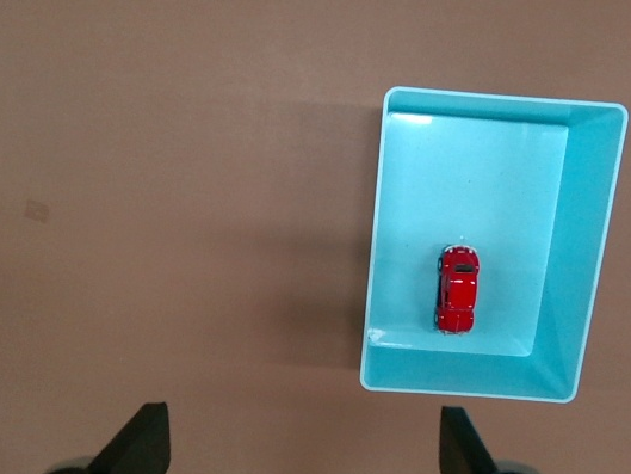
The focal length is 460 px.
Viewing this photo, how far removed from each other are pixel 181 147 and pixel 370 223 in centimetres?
24.7

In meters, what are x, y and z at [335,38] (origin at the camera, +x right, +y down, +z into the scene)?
(0.024, -0.229, 0.538)

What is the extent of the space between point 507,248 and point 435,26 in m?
0.278

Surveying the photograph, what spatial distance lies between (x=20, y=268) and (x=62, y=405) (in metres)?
0.195

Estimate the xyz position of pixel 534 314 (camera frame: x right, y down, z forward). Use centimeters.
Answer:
(28.3, 10.0, 57.6)

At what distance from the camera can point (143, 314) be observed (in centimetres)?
60.8

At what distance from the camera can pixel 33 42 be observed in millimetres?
561

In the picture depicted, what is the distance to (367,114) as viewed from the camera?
1.803 feet

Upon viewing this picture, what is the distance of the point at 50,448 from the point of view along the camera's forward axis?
0.650 m

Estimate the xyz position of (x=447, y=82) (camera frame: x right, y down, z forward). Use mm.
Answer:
(156, -181, 538)

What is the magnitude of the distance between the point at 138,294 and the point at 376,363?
12.41 inches

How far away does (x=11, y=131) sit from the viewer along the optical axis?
1.902 feet

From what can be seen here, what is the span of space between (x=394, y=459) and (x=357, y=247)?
0.301 metres

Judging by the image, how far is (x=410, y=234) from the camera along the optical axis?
57.0 cm

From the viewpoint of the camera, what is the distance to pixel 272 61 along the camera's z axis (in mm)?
547

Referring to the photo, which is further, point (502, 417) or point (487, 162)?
point (502, 417)

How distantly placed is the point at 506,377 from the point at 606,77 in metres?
0.373

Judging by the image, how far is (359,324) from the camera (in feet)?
1.945

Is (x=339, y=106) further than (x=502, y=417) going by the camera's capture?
No

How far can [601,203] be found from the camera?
18.25 inches

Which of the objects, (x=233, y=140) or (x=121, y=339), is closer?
(x=233, y=140)
